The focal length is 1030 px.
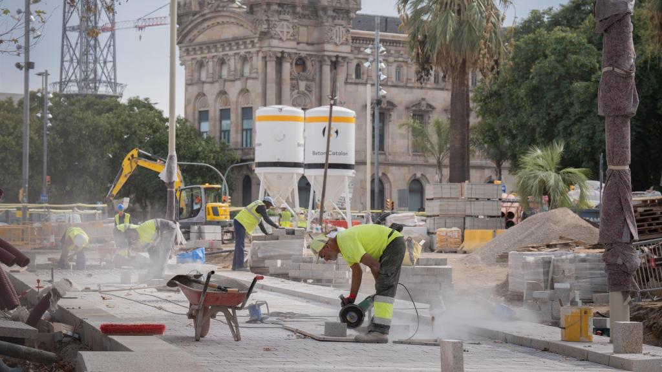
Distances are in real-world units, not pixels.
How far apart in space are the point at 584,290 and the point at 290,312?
5.86 m

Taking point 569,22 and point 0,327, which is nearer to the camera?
point 0,327

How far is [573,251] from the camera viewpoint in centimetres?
2134

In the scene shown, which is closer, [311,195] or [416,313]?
[416,313]

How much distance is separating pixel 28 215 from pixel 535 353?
127 ft

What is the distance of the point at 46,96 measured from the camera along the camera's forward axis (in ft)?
192

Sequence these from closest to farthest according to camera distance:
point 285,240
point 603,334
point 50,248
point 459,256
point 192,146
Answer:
point 603,334 < point 285,240 < point 459,256 < point 50,248 < point 192,146

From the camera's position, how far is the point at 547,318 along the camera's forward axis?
16453 millimetres

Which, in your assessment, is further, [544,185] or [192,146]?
[192,146]

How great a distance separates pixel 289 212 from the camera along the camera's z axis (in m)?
42.5

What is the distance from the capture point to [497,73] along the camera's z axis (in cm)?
4009

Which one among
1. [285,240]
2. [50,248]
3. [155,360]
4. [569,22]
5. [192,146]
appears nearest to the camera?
[155,360]

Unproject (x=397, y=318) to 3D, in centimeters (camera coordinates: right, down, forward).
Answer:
(99, 197, 1532)

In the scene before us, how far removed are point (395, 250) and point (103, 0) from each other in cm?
500

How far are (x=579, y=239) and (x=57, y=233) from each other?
78.5 feet

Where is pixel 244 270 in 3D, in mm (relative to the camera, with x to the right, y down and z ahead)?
(-2174, 2142, 25984)

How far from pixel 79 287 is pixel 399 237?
946 cm

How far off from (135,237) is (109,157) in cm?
4561

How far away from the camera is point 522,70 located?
57.4 metres

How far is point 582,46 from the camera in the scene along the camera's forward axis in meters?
54.0

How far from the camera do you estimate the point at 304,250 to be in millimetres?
26844

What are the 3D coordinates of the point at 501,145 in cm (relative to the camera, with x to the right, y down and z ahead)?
(1048, -249, 6344)

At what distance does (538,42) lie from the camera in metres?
56.2
